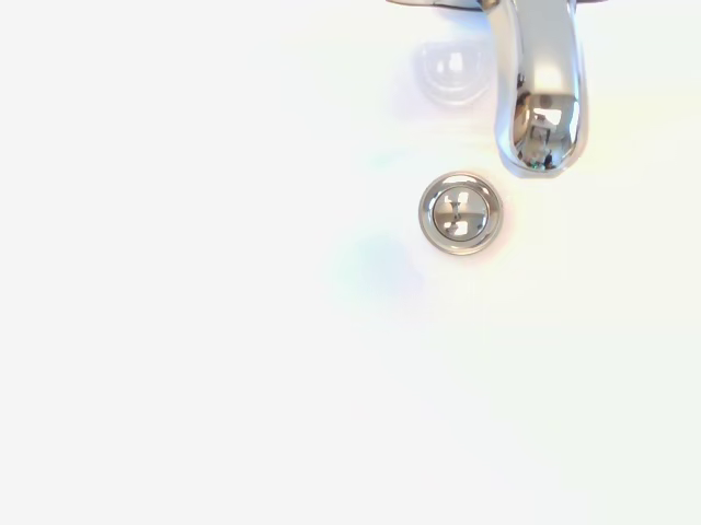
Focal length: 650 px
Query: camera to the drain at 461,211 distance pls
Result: 474 millimetres
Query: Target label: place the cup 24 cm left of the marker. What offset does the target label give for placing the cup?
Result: The label gives an offset of 24 cm to the left of the marker.
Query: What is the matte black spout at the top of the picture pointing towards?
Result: The spout is shiny chrome rather than matte black, and it points down towards the bottom of the picture.
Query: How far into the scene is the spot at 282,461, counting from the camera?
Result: 472 millimetres
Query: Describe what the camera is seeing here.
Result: The view looks down into a bright white sink basin. A shiny chrome faucet reaches in from the top right, with a round metal drain stopper near its tip. Most of the rest of the picture is plain, overexposed white.
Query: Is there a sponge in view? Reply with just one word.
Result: No
